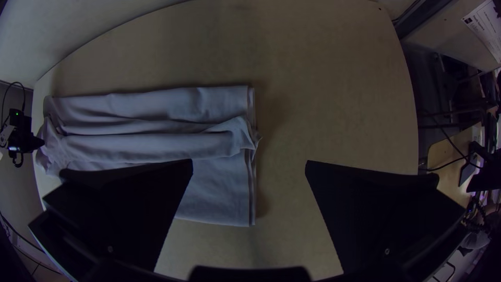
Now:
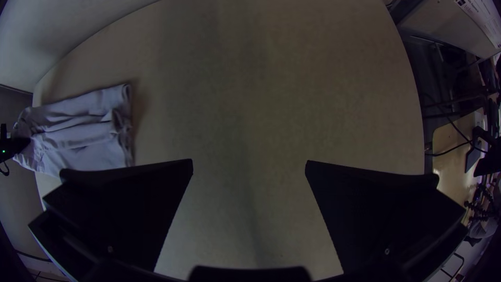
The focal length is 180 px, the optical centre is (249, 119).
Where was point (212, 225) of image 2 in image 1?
[213, 234]
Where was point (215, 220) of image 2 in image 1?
[216, 230]
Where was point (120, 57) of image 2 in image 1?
[123, 65]
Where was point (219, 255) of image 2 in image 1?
[219, 260]
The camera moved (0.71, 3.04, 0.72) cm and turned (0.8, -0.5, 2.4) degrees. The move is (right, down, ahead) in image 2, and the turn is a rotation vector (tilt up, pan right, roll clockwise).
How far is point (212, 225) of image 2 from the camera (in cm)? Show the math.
Match in image 1: (213, 234)
Lens distortion: too large to triangulate
Depth ≈ 22.1 cm
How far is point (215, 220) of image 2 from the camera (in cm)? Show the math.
Match in image 1: (216, 230)
Lens distortion: too large to triangulate
Depth ≈ 22.2 cm
